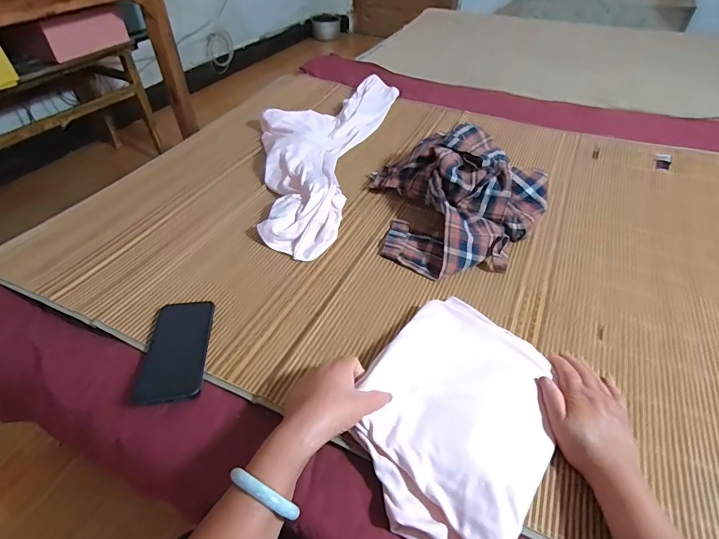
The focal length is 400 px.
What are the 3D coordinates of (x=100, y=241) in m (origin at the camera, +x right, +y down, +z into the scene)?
(-0.461, -0.050, 0.709)

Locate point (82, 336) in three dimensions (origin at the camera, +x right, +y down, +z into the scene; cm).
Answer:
(-40.4, 9.7, 57.8)

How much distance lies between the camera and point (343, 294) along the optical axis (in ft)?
2.104

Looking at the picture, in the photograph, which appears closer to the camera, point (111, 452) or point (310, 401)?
point (310, 401)

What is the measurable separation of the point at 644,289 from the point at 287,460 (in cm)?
64.6

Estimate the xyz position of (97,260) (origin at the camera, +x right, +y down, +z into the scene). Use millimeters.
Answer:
(-447, -16, 680)

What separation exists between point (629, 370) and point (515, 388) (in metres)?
0.187

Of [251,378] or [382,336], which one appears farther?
[382,336]

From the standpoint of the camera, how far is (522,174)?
2.451 ft

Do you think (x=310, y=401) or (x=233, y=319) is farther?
(x=233, y=319)

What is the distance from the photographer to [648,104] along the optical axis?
125.2 centimetres

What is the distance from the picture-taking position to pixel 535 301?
25.51 inches

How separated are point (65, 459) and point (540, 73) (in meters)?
1.765

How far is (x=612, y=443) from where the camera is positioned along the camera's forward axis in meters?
0.440

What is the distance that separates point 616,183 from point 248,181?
32.01 inches

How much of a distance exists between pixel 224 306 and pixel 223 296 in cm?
2.7

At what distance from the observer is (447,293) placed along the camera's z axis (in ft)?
2.143

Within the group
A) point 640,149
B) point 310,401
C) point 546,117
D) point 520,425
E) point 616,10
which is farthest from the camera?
point 616,10

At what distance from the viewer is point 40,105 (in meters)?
1.490

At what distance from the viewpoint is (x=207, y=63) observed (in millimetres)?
2094

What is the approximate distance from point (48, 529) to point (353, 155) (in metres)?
1.006

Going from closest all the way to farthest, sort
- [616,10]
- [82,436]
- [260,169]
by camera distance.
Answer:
1. [82,436]
2. [260,169]
3. [616,10]

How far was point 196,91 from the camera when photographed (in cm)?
210.1
